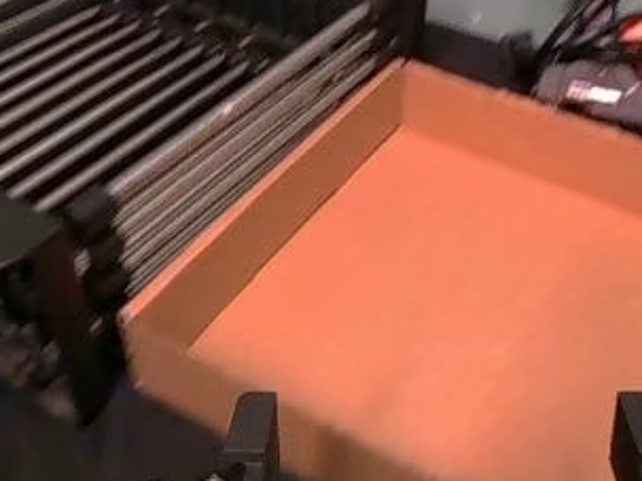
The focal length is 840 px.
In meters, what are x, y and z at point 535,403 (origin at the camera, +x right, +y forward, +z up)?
(0.079, 0.308, -0.060)

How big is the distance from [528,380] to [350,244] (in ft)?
0.328

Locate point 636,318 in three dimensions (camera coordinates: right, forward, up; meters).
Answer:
(0.130, 0.336, -0.033)

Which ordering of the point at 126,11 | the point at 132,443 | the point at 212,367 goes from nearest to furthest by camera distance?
the point at 212,367, the point at 132,443, the point at 126,11

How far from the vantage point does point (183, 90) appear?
446mm

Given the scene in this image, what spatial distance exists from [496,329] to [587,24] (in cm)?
18.6

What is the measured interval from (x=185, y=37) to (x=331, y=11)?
0.092m

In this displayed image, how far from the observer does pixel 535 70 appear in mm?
441

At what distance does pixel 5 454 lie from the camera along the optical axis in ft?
0.988

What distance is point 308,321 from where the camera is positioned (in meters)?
0.339

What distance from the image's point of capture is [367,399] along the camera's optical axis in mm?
311

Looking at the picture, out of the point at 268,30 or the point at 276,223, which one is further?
the point at 268,30

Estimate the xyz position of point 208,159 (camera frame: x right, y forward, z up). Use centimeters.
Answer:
(-4.1, 31.8, 3.1)

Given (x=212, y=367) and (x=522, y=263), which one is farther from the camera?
(x=522, y=263)

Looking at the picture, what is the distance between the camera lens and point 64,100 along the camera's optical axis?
1.461ft

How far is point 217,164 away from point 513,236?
14.0 centimetres

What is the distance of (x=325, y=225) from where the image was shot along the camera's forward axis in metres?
0.381

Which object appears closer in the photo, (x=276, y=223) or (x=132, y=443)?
(x=132, y=443)

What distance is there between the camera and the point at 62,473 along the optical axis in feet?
0.969

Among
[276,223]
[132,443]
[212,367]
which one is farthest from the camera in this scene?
[276,223]

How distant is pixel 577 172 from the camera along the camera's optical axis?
1.278 feet

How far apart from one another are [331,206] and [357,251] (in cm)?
3.2

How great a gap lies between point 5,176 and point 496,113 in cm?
22.9
